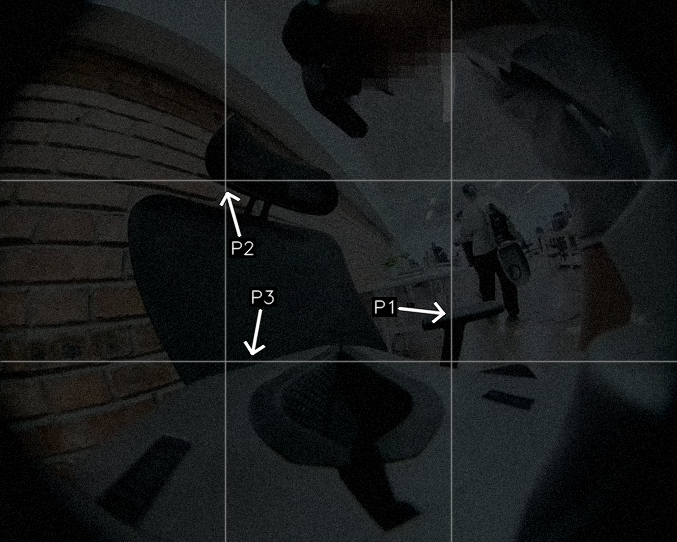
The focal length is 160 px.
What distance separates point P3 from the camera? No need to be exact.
214 mm
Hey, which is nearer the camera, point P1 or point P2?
Point P2
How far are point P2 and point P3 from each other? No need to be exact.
430 mm
